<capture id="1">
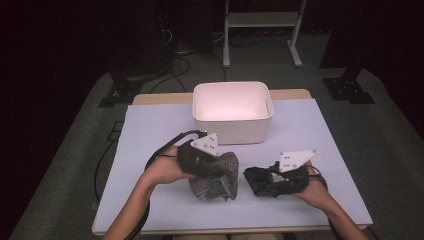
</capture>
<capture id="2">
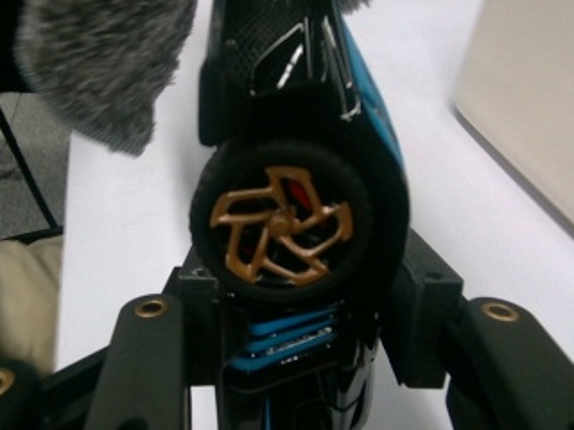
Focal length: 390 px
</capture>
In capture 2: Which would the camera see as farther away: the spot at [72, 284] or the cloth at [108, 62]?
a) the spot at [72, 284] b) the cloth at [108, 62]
a
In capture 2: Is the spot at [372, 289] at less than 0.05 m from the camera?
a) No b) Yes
a
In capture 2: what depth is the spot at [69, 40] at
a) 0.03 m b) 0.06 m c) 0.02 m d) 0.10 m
d
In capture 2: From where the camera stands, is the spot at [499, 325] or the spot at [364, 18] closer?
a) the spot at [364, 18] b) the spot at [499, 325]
b
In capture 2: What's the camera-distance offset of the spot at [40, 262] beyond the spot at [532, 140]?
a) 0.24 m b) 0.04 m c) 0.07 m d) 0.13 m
c
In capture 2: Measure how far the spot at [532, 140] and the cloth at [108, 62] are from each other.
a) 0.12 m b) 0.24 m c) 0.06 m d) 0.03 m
b
